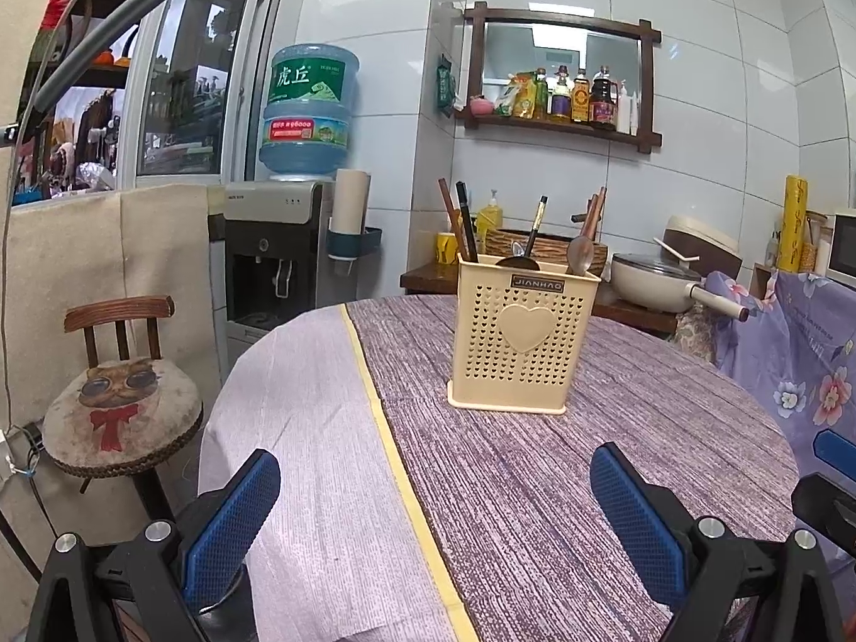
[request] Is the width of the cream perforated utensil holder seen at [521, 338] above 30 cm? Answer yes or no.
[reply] no
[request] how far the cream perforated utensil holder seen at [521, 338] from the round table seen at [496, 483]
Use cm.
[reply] 14.5 cm
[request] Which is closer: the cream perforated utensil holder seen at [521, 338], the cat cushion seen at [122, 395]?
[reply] the cream perforated utensil holder
